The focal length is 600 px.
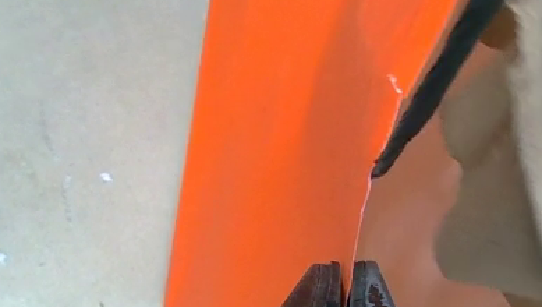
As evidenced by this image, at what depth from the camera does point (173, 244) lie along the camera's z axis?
1.249 feet

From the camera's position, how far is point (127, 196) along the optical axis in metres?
0.386

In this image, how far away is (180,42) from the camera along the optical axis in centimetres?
40.7

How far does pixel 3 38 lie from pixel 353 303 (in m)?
0.334

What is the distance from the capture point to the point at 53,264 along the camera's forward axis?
0.372 metres

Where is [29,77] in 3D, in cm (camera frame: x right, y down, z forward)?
(-13.9, -4.4, 38.4)

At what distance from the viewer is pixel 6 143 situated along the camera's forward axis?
1.234 feet

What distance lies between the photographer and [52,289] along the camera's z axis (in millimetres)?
370

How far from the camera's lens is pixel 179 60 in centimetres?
40.5

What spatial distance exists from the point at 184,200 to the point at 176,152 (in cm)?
3.9

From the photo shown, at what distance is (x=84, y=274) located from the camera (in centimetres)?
37.5

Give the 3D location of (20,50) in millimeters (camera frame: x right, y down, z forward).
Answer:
(-145, -60, 385)

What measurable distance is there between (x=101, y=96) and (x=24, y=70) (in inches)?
1.72

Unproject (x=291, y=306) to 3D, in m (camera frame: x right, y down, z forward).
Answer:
(0.004, 0.028, 0.112)

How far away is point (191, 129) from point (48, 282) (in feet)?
0.396

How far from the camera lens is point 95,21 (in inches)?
15.62

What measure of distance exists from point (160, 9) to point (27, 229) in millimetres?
157
